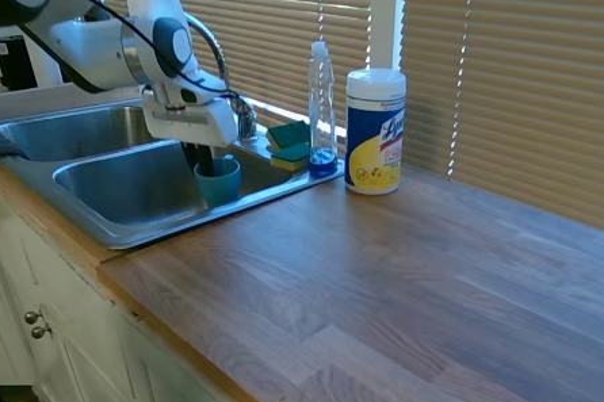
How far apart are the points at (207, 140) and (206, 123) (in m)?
0.030
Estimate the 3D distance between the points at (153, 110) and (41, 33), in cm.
30.8
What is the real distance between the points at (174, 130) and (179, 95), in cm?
9.9
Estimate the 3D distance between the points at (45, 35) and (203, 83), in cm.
25.9
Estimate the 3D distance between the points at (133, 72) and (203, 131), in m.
0.166
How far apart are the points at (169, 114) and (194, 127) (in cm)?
6.1
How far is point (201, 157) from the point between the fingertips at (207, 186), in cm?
7.0
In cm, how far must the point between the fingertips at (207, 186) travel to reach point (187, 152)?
7.5
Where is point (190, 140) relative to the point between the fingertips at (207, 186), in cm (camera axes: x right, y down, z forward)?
-1.4, -7.0, -7.6
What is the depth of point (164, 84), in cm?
87.4
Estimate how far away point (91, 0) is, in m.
0.587
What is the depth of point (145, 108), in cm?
97.3
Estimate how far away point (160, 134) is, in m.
0.991
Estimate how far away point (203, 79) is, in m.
0.895
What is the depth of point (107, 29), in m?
0.763
